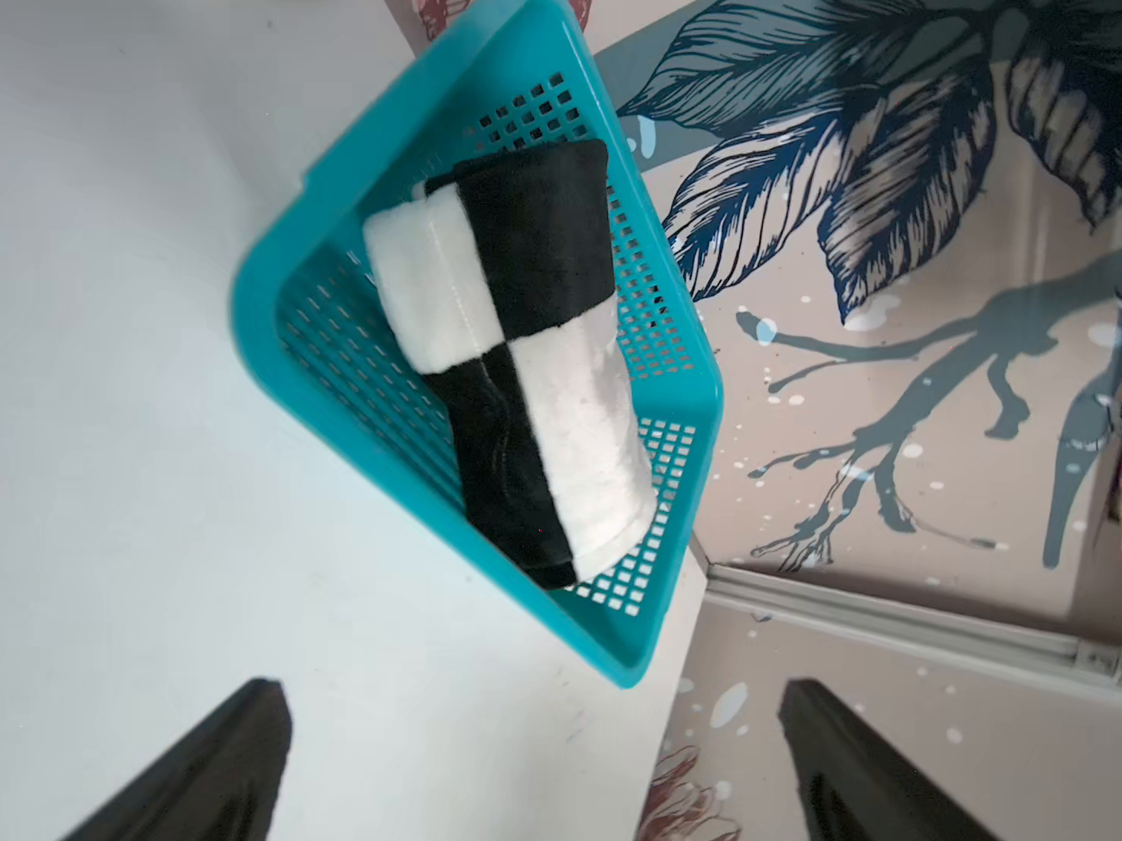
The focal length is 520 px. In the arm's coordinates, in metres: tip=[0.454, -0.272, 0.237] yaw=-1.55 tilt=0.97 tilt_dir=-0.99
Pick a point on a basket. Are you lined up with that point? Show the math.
Basket: pixel (258, 302)
Spot straight below the gripper: (159, 525)
Error right in the image ≈ 0.000 m
Error up in the image ≈ 0.082 m
Image right, in the arm's axes = (cos(yaw), sin(yaw)) = (cos(-1.55), sin(-1.55)) = (0.021, -1.000)
Image up, in the arm's axes = (-sin(yaw), cos(yaw)) = (1.000, 0.021)
Move = error right · image right + error up · image up = 0.000 · (0.021, -1.000) + 0.082 · (1.000, 0.021) = (0.082, 0.002) m
Goal = tip + move = (0.454, -0.272) + (0.082, 0.002) = (0.536, -0.270) m
Length of the move = √(0.082² + 0.002²) = 0.082 m
Lined up (within 0.02 m)? 0.082 ≥ 0.02, so no
